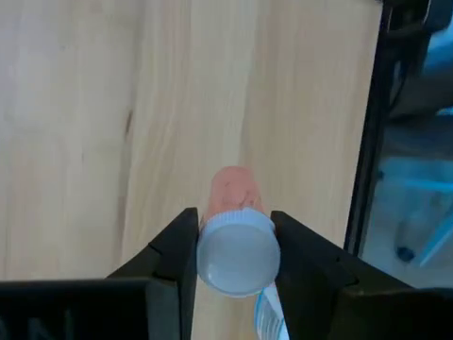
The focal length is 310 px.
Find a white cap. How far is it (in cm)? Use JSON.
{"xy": [239, 246], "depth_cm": 9.1}
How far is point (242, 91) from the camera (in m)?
0.255
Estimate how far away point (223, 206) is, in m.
0.108
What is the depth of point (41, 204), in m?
0.279
